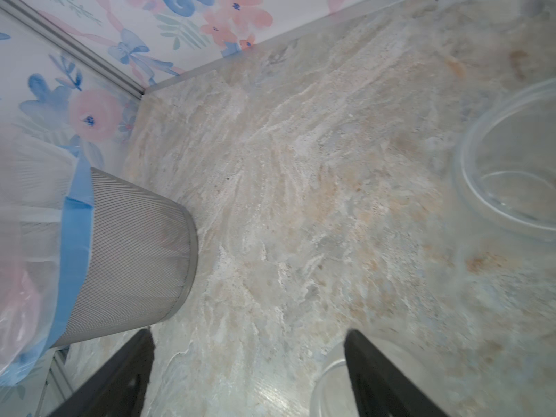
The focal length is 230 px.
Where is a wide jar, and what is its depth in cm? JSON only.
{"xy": [528, 162], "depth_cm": 19.4}
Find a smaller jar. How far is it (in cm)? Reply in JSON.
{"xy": [330, 383], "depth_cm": 24.1}
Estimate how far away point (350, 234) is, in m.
0.263
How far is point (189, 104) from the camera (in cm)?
52.3
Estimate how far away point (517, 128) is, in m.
0.137
